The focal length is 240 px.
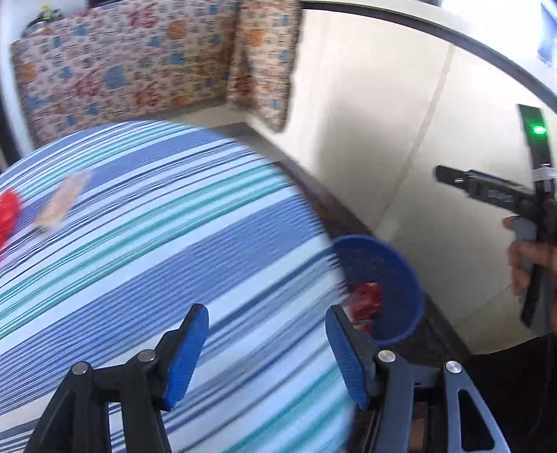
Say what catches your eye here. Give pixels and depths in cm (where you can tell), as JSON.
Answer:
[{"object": "striped tablecloth", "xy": [132, 270], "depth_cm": 17.0}, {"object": "pale wrapper", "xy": [60, 204], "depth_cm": 20.3}, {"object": "basket", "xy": [396, 282], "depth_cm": 50.6}, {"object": "red wrapper", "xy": [0, 223]}]

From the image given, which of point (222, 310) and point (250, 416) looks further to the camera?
point (222, 310)

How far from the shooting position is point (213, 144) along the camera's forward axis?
1.040 feet

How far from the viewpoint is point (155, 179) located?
9.79 inches

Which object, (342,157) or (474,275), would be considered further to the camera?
(342,157)

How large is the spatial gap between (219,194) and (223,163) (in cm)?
6.2

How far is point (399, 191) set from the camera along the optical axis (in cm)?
59.5

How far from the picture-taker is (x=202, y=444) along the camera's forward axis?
9.6cm

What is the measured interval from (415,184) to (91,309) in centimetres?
66.4

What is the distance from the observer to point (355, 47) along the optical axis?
1.658 feet

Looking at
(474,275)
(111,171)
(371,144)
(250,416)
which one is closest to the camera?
(250,416)

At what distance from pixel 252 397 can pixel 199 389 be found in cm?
3.4

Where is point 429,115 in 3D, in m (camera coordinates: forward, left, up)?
(0.437, -0.349, 0.260)

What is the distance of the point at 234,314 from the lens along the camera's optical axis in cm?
16.1

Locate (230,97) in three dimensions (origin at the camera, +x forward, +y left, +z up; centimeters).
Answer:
(91.9, 19.7, 55.6)

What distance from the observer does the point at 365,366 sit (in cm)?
6.7

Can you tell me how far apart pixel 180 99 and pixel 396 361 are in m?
1.08

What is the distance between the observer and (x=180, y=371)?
0.07m
